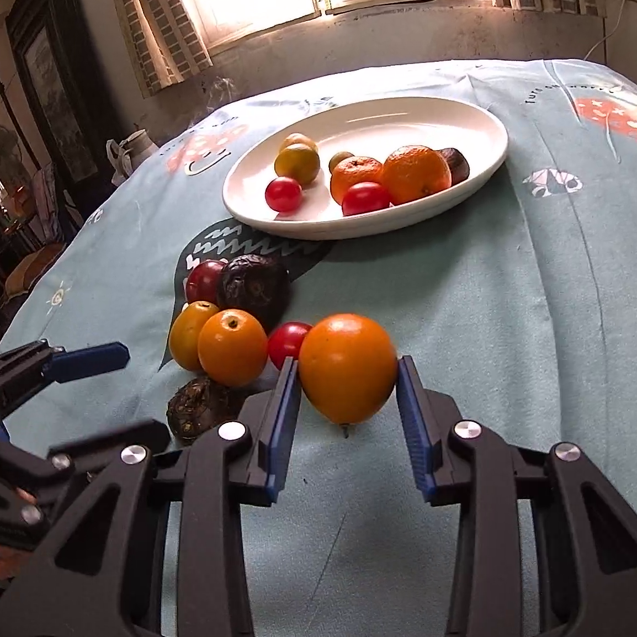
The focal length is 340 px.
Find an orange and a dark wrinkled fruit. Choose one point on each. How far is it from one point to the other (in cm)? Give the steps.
Orange: at (348, 367), depth ≈ 10.7 cm
Dark wrinkled fruit: at (255, 282), depth ≈ 19.1 cm
Gap across the image ≈ 6.0 cm
Depth gap = 19.1 − 10.7 = 8.4 cm
Distance = √(gap across the image² + depth gap²) = √(6.0² + 8.4²) = 10.3 cm
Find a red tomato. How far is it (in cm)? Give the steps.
Location: (362, 198)
Edges: (342, 201), (388, 192)
Size in the image = √((388 − 342)² + (201 − 192)²) = 47 px
Actual size ≈ 2.9 cm
Distance = focal length × actual size ÷ size in the image = 340 × 2.9 ÷ 47 = 21.0 cm
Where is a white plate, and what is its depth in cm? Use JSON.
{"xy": [372, 128], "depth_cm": 35.1}
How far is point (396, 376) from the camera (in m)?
0.115
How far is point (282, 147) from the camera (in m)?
0.309
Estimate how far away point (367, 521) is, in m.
0.110
